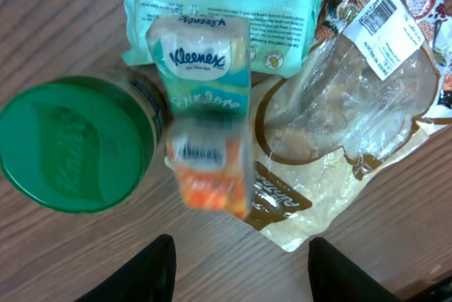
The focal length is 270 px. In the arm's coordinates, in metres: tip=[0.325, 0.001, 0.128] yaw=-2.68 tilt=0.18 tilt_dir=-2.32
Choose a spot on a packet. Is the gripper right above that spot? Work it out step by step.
Packet: at (283, 20)
Spot straight below the gripper: (227, 180)
Offset right in the image ~ 0.039 m
Offset up in the image ~ 0.081 m
Image right, in the arm's axes = (cos(yaw), sin(yaw)) = (cos(-2.68), sin(-2.68)) = (-0.895, -0.445)
Image up, in the arm's axes = (-sin(yaw), cos(yaw)) = (0.445, -0.895)
Move = offset right * image right + offset up * image up = 0.039 * (-0.895, -0.445) + 0.081 * (0.445, -0.895) = (0.001, -0.090) m
Target = tip + move = (0.325, 0.001) + (0.001, -0.090) = (0.326, -0.089) m
Length of the move = sqrt(0.001**2 + (-0.090)**2) = 0.090 m
Lined up (within 0.02 m)? 0.090 >= 0.02, so no
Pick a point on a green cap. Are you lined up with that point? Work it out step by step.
Green cap: at (74, 139)
Spot straight below the gripper: (227, 180)
Offset right in the image ~ -0.070 m
Offset up in the image ~ 0.026 m
Image right, in the arm's axes = (cos(yaw), sin(yaw)) = (cos(-2.68), sin(-2.68)) = (-0.895, -0.445)
Image up, in the arm's axes = (-sin(yaw), cos(yaw)) = (0.445, -0.895)
Move = offset right * image right + offset up * image up = -0.070 * (-0.895, -0.445) + 0.026 * (0.445, -0.895) = (0.074, 0.008) m
Target = tip + move = (0.325, 0.001) + (0.074, 0.008) = (0.399, 0.009) m
Length of the move = sqrt(0.074**2 + 0.008**2) = 0.074 m
Lined up (within 0.02 m)? 0.074 >= 0.02, so no
